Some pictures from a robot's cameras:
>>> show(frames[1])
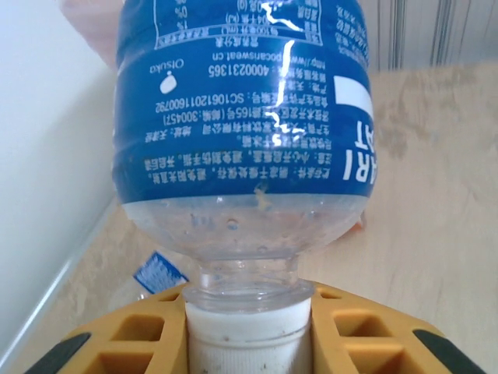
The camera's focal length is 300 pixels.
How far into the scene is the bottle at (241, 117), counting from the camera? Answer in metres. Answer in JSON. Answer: {"result_m": 0.057}
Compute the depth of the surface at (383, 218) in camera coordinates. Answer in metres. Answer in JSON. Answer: {"result_m": 0.376}
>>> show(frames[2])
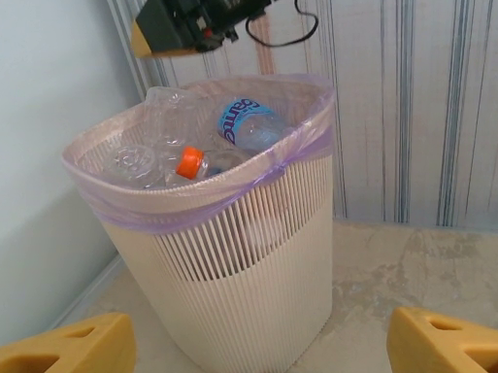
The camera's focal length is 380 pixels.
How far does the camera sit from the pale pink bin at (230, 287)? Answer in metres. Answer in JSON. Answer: {"result_m": 0.352}
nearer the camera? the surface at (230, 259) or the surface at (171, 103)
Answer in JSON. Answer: {"result": "surface at (230, 259)"}
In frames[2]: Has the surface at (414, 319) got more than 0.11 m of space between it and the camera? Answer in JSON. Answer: {"result": false}
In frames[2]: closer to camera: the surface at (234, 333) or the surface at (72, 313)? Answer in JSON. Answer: {"result": "surface at (234, 333)"}
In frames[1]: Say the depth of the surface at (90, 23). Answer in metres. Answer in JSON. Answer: {"result_m": 0.251}
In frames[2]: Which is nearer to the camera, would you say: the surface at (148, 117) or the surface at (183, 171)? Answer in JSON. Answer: {"result": "surface at (183, 171)"}
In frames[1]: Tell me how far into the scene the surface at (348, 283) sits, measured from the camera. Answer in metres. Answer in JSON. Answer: {"result_m": 0.340}
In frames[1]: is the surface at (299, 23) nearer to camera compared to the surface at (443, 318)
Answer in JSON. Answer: {"result": true}
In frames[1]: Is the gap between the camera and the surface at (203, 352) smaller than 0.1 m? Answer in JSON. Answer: {"result": true}
